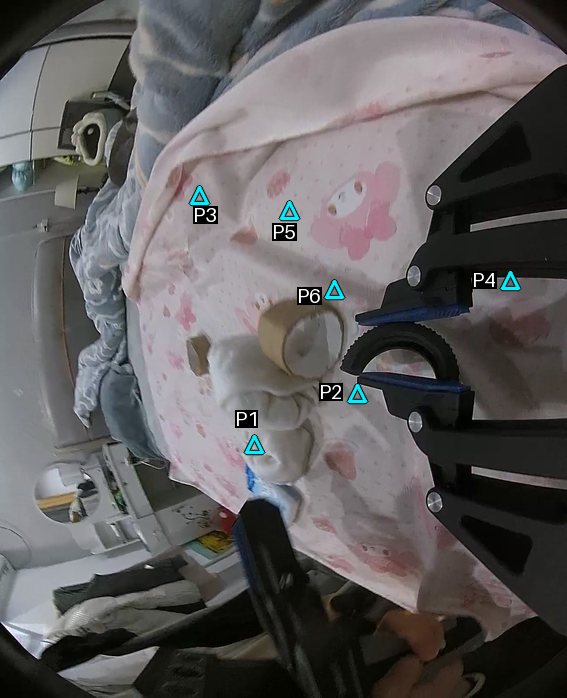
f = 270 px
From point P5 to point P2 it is 13 cm.
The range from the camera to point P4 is 8 cm.
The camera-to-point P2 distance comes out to 16 cm.
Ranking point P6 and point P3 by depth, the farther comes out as point P3.
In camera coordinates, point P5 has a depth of 17 cm.
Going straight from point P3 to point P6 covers 16 cm.
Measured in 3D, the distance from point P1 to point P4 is 19 cm.
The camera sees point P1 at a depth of 19 cm.
